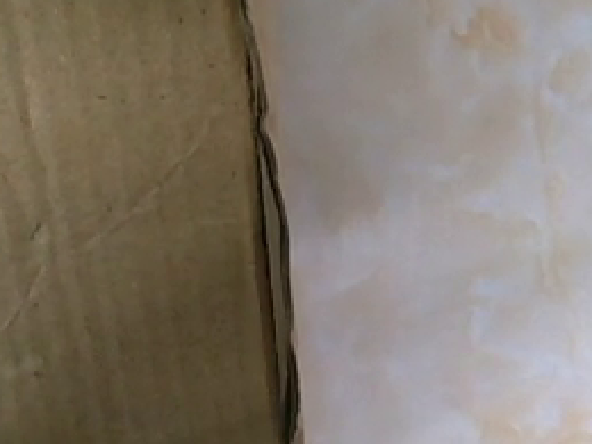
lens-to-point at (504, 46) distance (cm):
21.9
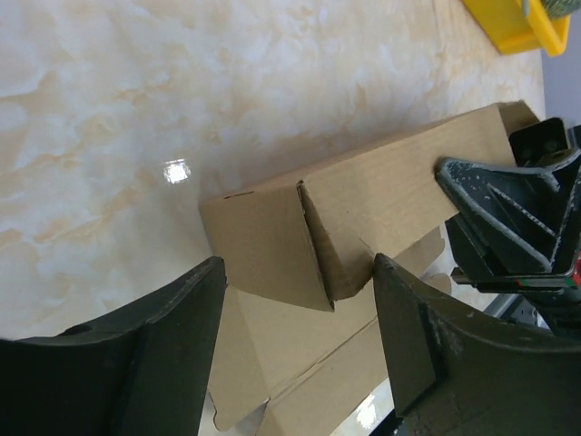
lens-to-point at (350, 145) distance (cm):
27.7
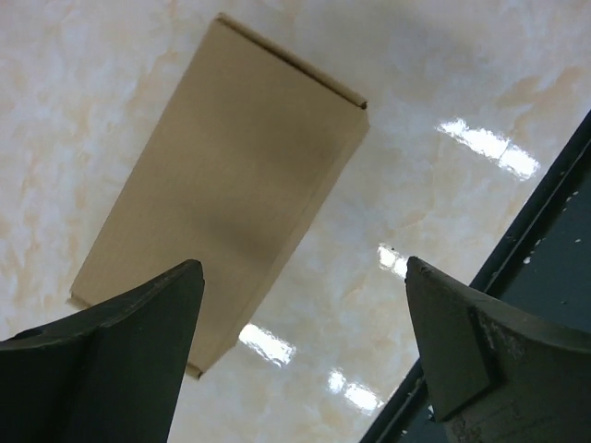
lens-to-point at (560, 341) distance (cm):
6.8
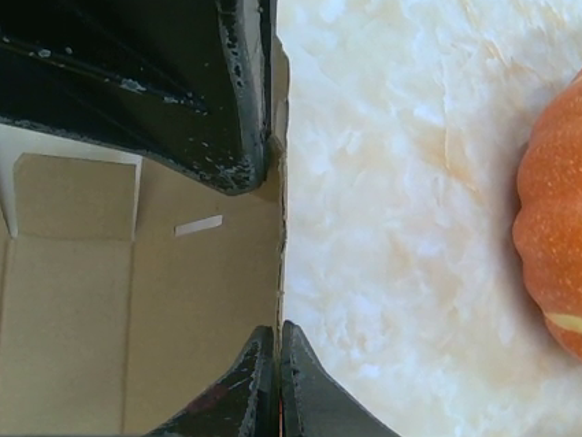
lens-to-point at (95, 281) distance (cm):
23.0
